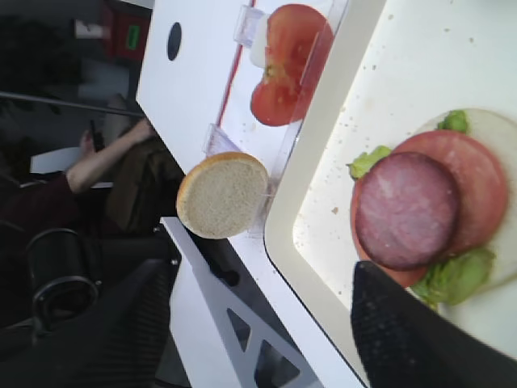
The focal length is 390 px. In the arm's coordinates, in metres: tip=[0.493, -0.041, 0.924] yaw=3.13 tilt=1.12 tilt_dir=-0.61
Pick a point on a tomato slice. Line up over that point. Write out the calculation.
Tomato slice: at (478, 173)
Spot straight below the gripper: (503, 275)
Offset right in the image ≈ 0.000 m
Offset up in the image ≈ 0.048 m
Image right, in the arm's axes = (cos(yaw), sin(yaw)) = (cos(3.13), sin(3.13)) = (-1.000, 0.012)
Image up, in the arm's axes = (-sin(yaw), cos(yaw)) = (-0.012, -1.000)
Move = offset right × image right + offset up × image up = 0.000 × (-1.000, 0.012) + 0.048 × (-0.012, -1.000) = (-0.001, -0.048) m
Goal = tip + move = (0.493, -0.041) + (-0.001, -0.048) = (0.492, -0.089) m
Distance to move = √((-0.001)² + (-0.048)²) = 0.048 m
Lined up before moving (within 0.02 m)? 0.048 ≥ 0.02, so no
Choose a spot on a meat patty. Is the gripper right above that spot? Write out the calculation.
Meat patty: at (408, 209)
Spot straight below the gripper: (503, 275)
Offset right in the image ≈ -0.025 m
Offset up in the image ≈ 0.032 m
Image right, in the arm's axes = (cos(yaw), sin(yaw)) = (cos(3.13), sin(3.13)) = (-1.000, 0.012)
Image up, in the arm's axes = (-sin(yaw), cos(yaw)) = (-0.012, -1.000)
Move = offset right × image right + offset up × image up = -0.025 × (-1.000, 0.012) + 0.032 × (-0.012, -1.000) = (0.025, -0.032) m
Goal = tip + move = (0.493, -0.041) + (0.025, -0.032) = (0.518, -0.073) m
Distance to move = √(0.025² + (-0.032)²) = 0.041 m
Lined up (within 0.02 m)? 0.041 ≥ 0.02, so no
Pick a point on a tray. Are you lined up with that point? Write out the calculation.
Tray: at (440, 56)
Spot straight below the gripper: (503, 275)
Offset right in the image ≈ -0.027 m
Offset up in the image ≈ 0.125 m
Image right, in the arm's axes = (cos(yaw), sin(yaw)) = (cos(3.13), sin(3.13)) = (-1.000, 0.012)
Image up, in the arm's axes = (-sin(yaw), cos(yaw)) = (-0.012, -1.000)
Move = offset right × image right + offset up × image up = -0.027 × (-1.000, 0.012) + 0.125 × (-0.012, -1.000) = (0.025, -0.125) m
Goal = tip + move = (0.493, -0.041) + (0.025, -0.125) = (0.518, -0.166) m
Distance to move = √(0.025² + (-0.125)²) = 0.127 m
Lined up (within 0.02 m)? 0.127 ≥ 0.02, so no
